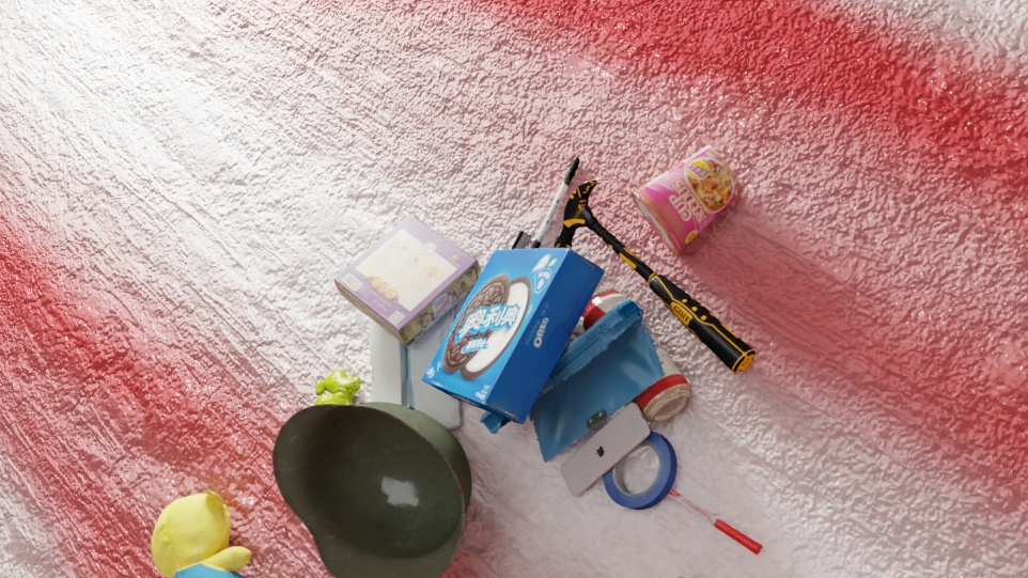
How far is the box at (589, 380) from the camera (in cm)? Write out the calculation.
Opposite edges: (533, 425), (650, 333)
Real size ≈ 17.3 cm
Size in the image = √((650 - 533)² + (425 - 333)²) = 149 px
Focal length ≈ 980 px
Distance from the camera = focal length × real size / size in the image = 980 × 17.3 / 149 = 113.8 cm
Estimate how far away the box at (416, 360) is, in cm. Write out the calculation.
Opposite edges: (450, 312), (450, 430)
Real size ≈ 15.8 cm
Size in the image = 430 - 312 = 118 px
Distance from the camera = focal length × real size / size in the image = 980 × 15.8 / 118 = 131.2 cm
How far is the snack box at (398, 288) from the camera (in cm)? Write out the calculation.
Opposite edges: (370, 318), (449, 240)
Real size ≈ 14.9 cm
Size in the image = √((449 - 370)² + (318 - 240)²) = 111 px
Distance from the camera = focal length × real size / size in the image = 980 × 14.9 / 111 = 131.5 cm
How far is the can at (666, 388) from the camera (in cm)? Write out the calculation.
Opposite edges: (594, 291), (679, 414)
Real size ≈ 17.7 cm
Size in the image = √((679 - 594)² + (414 - 291)²) = 150 px
Distance from the camera = focal length × real size / size in the image = 980 × 17.7 / 150 = 115.6 cm
